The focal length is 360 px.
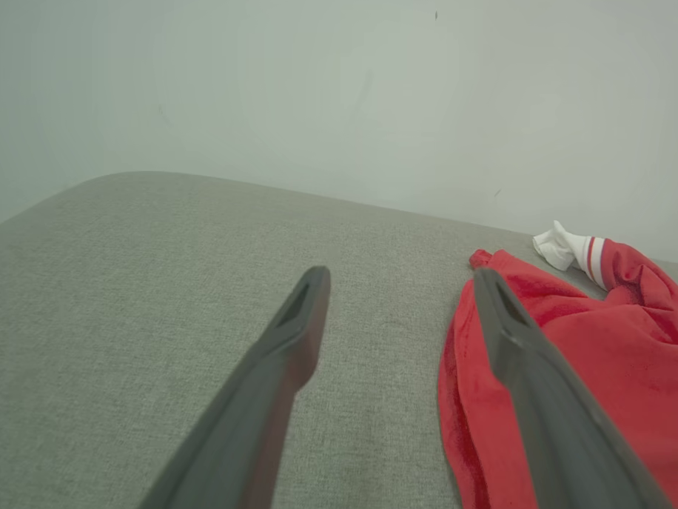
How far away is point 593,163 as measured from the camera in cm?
59.3

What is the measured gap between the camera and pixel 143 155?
67.2 cm

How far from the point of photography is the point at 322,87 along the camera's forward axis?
0.590 m

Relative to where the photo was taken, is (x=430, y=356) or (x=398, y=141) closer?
(x=430, y=356)

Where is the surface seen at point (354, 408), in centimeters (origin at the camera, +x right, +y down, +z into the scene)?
(1.0, 9.0, 20.7)

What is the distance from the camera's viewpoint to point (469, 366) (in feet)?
0.752

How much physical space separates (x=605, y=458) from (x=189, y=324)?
0.808 feet

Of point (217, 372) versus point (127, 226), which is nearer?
point (217, 372)

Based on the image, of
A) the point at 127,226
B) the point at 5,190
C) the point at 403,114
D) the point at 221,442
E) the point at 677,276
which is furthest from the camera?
the point at 5,190

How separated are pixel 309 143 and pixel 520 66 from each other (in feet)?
1.194

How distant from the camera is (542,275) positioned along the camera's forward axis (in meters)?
0.289

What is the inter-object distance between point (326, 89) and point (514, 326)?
1.932 ft

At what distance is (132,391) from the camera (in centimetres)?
20.8

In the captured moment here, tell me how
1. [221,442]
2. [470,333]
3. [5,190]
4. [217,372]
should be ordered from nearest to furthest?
[221,442], [217,372], [470,333], [5,190]

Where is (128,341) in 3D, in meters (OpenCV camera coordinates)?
(-0.129, 0.054, 0.237)

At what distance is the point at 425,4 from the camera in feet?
1.706

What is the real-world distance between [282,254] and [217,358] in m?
0.122

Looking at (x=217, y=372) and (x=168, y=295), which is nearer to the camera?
(x=217, y=372)

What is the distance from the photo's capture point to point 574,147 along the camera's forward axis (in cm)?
58.5

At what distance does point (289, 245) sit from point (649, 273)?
342 mm

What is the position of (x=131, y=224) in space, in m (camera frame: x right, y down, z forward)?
(-0.191, -0.028, 0.359)

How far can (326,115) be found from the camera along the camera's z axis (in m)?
0.609

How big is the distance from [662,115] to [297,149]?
0.633 m
